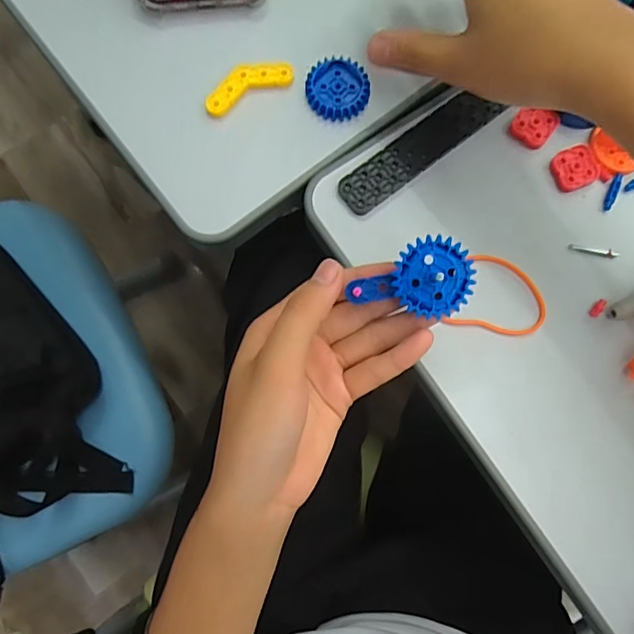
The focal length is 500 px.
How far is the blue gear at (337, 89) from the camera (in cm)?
31.8
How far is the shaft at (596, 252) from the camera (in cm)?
31.5
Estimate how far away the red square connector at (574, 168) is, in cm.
31.6
